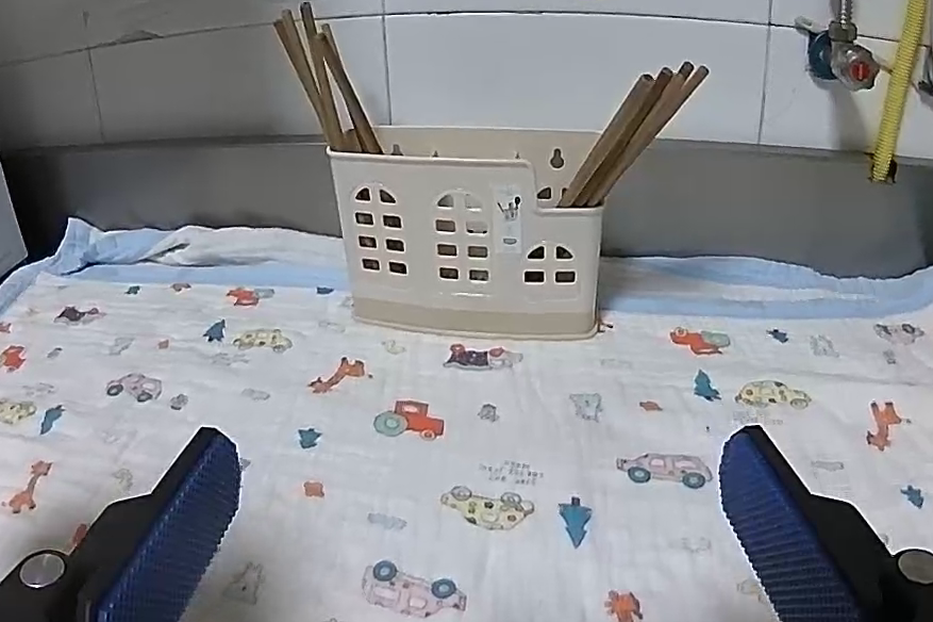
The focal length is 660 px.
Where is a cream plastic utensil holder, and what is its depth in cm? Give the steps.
Pixel: (455, 231)
Edges: (342, 229), (601, 235)
Span in pixels = sqrt((601 - 342)^2 + (235 - 229)^2) = 259 px
Real span: about 18.9 cm
Distance from the camera = focal length * real span / span in pixels = 660 * 18.9 / 259 = 48.2 cm
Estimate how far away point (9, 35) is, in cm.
57.8
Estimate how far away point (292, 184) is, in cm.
58.7
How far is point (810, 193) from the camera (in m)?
0.527
